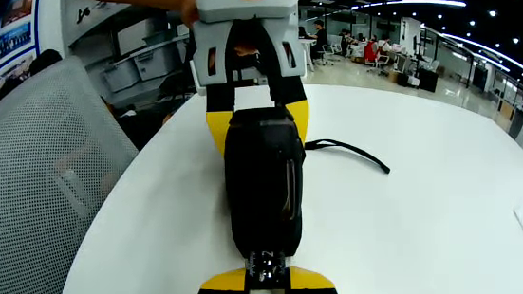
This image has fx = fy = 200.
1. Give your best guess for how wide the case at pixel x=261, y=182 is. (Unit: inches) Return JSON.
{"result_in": 1.6}
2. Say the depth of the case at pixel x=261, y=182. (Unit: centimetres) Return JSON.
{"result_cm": 10.2}
